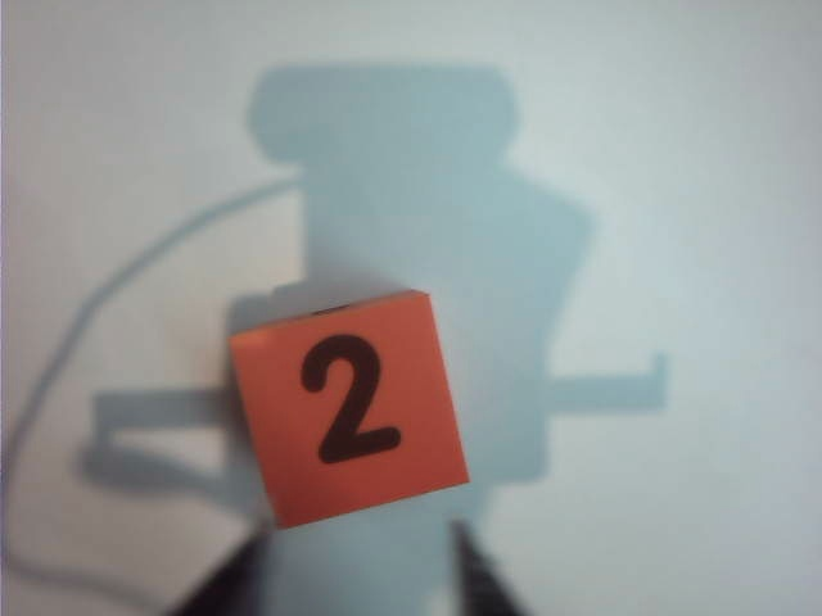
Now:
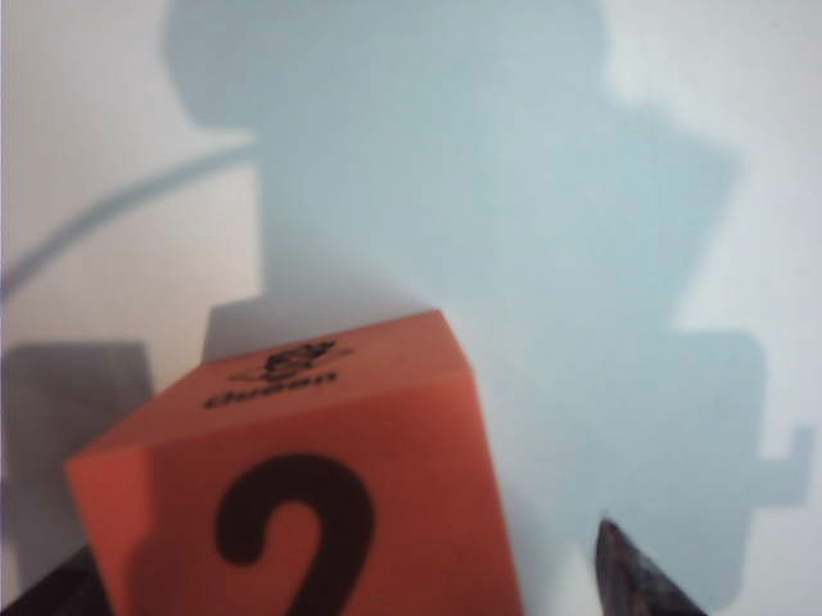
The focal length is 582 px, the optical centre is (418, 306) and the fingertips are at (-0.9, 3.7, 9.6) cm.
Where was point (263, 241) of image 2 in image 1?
[307, 245]
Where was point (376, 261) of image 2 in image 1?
[376, 259]
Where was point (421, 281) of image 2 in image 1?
[404, 272]
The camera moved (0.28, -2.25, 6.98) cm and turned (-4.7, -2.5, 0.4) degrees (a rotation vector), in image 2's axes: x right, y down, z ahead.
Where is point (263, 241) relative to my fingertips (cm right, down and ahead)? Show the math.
In image 1: (307, 245)
Lens distortion: small
With the camera's turn undone = (307, 245) rotated by (4.7, 2.5, -0.4) degrees = (331, 198)
Disparity in x = 331 − 263 = 68 px
Pixels from centre = 331 − 418 = -87 px
Depth = (focal length × move right − pixels from centre × move ahead) / disparity = (582 × 0.28 − (-87) × 6.98) / 68 = (162.96 − (-607.26)) / 68 = 770.22 / 68 = 11.3 cm
Right of the camera = (x − centre x) × depth / focal length = (263 − 418) × 11.3 / 582 = -3.0 cm
Down from the camera = (y − centre y) × depth / focal length = (241 − 306) × 11.3 / 582 = -1.3 cm
From the fingertips = (right, down, depth) − fingertips = (-3.0, -1.3, 11.3) − (-0.9, 3.7, 9.6) = (-2.1, -5.0, 1.7) cm
Would closing now pinch that exact spot? no
